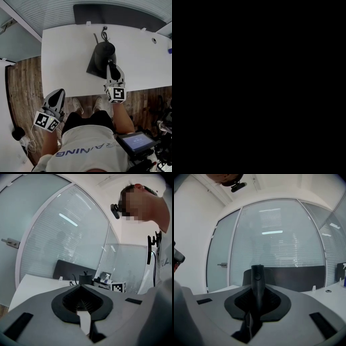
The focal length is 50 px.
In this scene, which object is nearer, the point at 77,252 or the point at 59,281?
the point at 59,281

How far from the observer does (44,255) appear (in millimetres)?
430

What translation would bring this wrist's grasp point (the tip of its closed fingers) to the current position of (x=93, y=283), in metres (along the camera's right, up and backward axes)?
(0.055, -0.110, -0.216)

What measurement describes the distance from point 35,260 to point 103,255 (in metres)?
1.241

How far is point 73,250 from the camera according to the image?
65.5 centimetres

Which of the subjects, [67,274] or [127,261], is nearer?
[67,274]

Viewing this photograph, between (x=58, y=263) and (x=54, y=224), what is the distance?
0.461 m

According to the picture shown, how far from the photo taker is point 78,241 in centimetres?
67.8

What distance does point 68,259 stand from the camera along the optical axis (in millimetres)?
631

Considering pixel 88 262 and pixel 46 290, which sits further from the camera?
pixel 88 262

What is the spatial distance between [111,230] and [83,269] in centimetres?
141.8

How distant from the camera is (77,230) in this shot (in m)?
0.633

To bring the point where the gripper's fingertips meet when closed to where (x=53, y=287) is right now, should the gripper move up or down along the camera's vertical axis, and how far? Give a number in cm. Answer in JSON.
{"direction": "down", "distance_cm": 21.1}

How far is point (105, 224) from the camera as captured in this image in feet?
3.536

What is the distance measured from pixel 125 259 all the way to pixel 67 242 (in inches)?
86.62

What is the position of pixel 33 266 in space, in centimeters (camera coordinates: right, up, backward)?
(-53.9, -6.6, -35.9)

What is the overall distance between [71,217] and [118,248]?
2.219 metres

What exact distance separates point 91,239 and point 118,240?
1713mm

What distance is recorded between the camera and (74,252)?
26.34 inches

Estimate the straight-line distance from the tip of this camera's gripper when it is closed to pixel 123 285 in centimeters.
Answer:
23.5

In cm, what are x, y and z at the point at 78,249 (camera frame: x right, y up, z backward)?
(-9.8, 15.3, -71.2)

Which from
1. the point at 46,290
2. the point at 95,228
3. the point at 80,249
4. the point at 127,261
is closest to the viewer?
the point at 46,290

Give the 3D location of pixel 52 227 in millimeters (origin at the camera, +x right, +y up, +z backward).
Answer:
(-357, 352, -421)

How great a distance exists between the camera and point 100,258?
1.134 metres

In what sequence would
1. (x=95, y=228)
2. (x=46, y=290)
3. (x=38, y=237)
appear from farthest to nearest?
(x=95, y=228), (x=38, y=237), (x=46, y=290)

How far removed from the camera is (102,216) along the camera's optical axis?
974 millimetres

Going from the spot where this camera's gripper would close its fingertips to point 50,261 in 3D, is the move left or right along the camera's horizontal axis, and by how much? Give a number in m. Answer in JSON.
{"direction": "left", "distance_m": 0.384}
